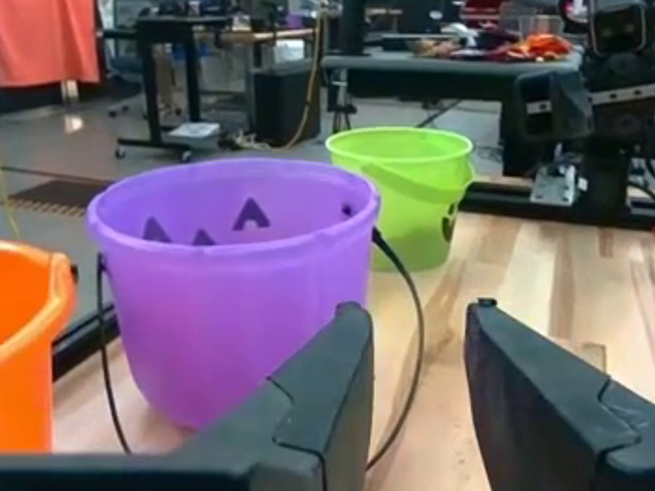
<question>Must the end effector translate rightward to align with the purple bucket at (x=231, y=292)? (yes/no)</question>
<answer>no</answer>
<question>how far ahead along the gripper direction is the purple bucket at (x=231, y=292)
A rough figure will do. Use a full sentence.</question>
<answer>Projected onto the approach axis, the distance from the fingertips to the purple bucket at (x=231, y=292) comes to 17 centimeters.</answer>
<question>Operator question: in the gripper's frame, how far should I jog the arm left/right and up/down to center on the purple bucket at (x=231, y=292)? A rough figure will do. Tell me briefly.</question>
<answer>Move the gripper 8 centimeters left and 8 centimeters down.</answer>
